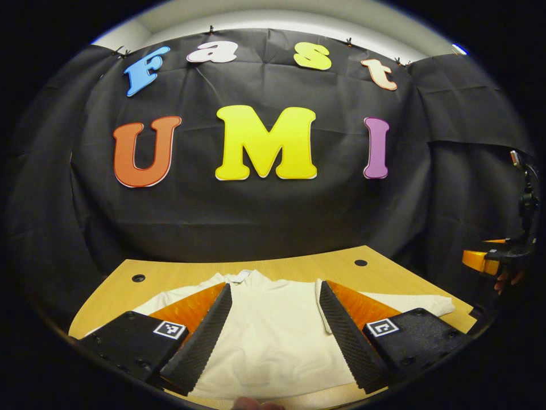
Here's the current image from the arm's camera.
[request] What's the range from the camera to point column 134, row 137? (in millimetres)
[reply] 511mm.
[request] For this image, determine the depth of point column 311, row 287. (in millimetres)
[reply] 494mm.
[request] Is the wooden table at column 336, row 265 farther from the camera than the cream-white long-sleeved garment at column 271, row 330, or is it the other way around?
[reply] The wooden table.
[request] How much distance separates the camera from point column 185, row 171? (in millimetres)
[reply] 575mm.
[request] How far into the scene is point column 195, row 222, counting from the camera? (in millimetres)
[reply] 613mm.
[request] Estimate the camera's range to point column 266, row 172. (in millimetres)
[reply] 619mm.
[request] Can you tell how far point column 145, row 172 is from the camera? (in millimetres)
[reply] 550mm.
